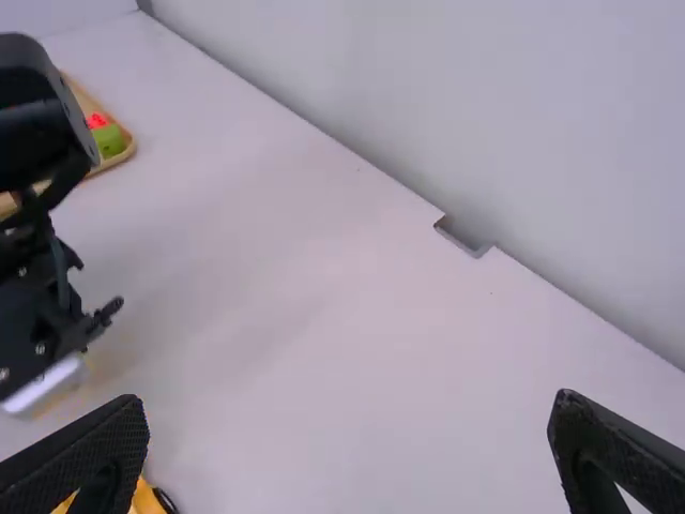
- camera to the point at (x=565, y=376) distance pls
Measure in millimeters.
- Roughly 378 millimeters
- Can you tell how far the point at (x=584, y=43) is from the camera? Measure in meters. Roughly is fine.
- Roughly 0.32 meters
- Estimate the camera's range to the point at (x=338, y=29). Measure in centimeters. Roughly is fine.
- Roughly 50 centimeters
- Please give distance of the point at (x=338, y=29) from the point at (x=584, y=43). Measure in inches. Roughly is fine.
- Roughly 11 inches
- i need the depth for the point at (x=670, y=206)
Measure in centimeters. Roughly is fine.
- Roughly 34 centimeters
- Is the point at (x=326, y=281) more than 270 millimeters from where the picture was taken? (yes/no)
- Yes
